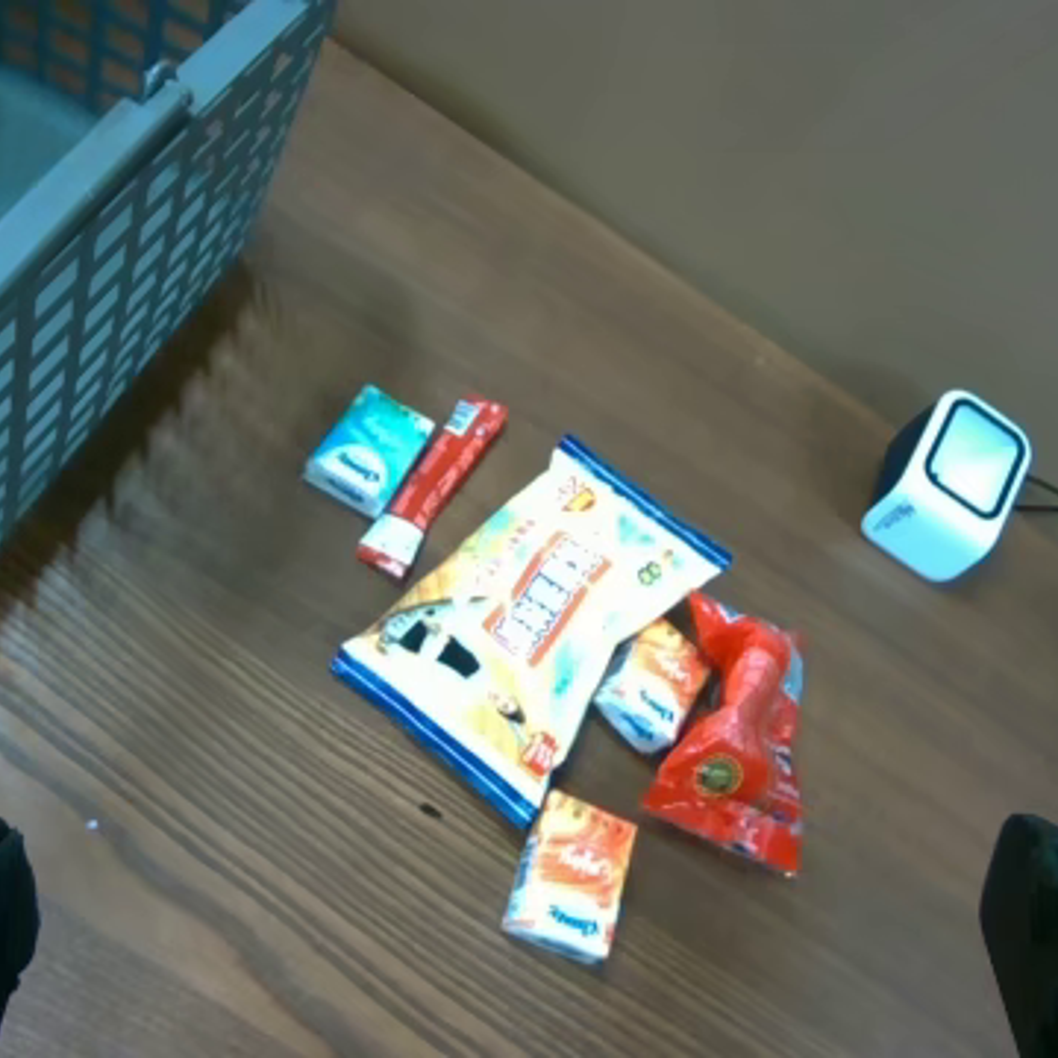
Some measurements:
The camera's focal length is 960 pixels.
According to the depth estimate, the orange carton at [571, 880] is forty-nine centimetres from the camera.
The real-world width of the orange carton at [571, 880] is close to five centimetres.
